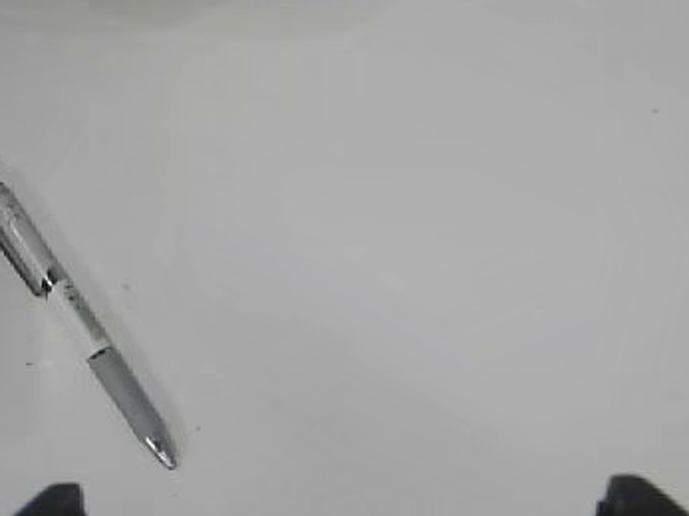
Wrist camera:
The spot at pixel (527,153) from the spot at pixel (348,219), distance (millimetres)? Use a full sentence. distance from the spot at pixel (527,153) to the spot at pixel (348,219) is roughly 82 mm
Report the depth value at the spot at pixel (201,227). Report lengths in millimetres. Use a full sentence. The distance from the camera to the spot at pixel (201,227) is 413 mm.
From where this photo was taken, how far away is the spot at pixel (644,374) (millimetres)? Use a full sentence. The camera is separated from the spot at pixel (644,374) by 406 mm.
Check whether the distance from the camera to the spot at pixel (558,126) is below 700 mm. yes
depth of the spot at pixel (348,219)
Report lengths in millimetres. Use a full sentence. In this image, the depth of the spot at pixel (348,219) is roughly 415 mm.
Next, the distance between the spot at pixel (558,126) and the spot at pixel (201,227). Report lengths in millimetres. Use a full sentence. The spot at pixel (201,227) lies at a distance from the spot at pixel (558,126) of about 160 mm.
